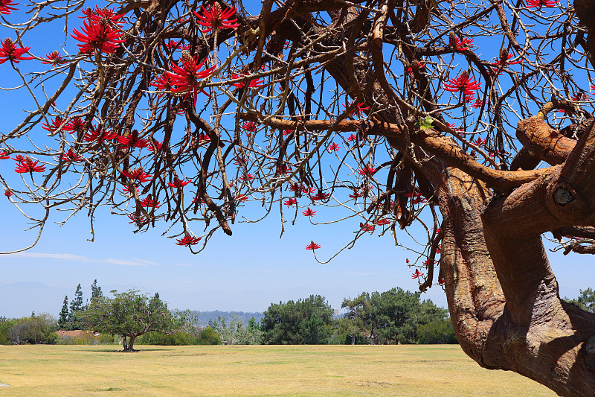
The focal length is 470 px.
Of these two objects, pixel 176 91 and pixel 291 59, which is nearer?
pixel 176 91

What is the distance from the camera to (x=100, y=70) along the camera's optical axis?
1494 millimetres

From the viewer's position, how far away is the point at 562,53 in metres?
2.56

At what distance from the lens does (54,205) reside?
2090mm

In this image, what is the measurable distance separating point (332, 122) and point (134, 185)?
3.20ft

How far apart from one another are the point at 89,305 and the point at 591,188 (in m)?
26.6

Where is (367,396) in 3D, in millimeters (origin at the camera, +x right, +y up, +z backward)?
(1404, -3994, -9430)

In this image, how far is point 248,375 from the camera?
42.8 ft

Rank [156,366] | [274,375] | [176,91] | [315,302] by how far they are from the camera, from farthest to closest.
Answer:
[315,302] → [156,366] → [274,375] → [176,91]

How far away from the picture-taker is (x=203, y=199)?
2326 millimetres

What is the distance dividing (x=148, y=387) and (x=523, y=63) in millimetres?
10479

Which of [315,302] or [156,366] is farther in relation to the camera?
[315,302]

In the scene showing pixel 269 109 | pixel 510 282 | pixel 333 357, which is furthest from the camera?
pixel 333 357

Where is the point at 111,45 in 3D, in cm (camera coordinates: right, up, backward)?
(-58, 48, -146)

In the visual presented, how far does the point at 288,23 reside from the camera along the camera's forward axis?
267 centimetres

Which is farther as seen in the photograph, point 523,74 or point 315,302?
point 315,302

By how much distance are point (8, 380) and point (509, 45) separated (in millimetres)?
13357

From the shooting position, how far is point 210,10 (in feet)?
5.73

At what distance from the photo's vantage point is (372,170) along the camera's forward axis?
335 centimetres

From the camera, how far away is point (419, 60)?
2793mm

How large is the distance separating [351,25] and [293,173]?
77 cm

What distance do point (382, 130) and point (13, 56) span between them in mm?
1520

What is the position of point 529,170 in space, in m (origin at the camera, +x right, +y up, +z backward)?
(0.95, 0.11, -1.90)
